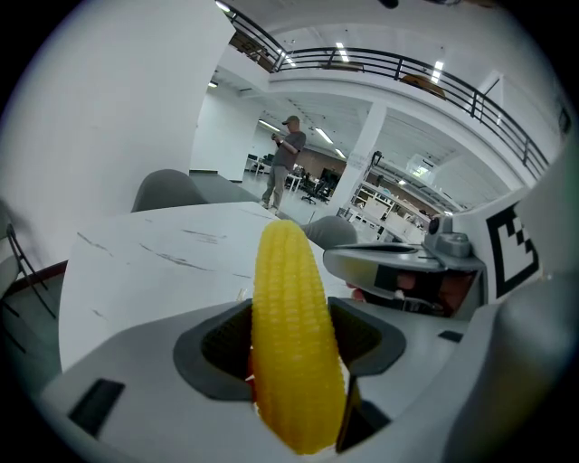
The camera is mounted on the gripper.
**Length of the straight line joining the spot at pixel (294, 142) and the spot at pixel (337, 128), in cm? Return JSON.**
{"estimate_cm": 281.2}

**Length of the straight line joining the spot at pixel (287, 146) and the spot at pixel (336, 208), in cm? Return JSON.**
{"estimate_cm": 120.9}

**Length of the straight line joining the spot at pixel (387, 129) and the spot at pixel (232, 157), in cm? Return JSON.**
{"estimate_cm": 438.6}

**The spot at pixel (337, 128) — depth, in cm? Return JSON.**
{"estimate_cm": 345.0}

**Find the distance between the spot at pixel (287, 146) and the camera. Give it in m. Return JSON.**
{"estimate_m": 1.825}

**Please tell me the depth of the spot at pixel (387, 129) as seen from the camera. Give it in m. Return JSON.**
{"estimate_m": 2.175}

